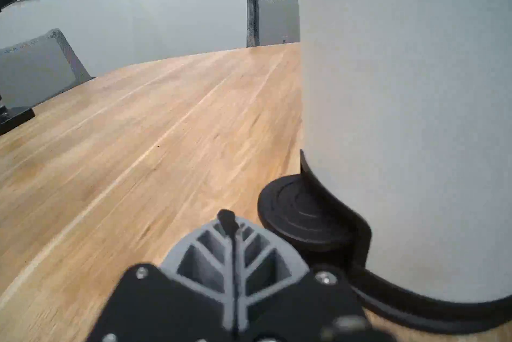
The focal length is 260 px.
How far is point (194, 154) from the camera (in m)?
0.275
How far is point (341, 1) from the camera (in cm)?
8.6
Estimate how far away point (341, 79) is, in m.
0.098
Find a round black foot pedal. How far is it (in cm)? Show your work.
Location: (292, 211)
Edges: (266, 185), (349, 265)
Size in the image = √((349 − 266)² + (265 − 185)²) = 115 px
Real size ≈ 6.1 cm
Depth = focal length × real size / size in the image = 260 × 6.1 / 115 = 13.8 cm
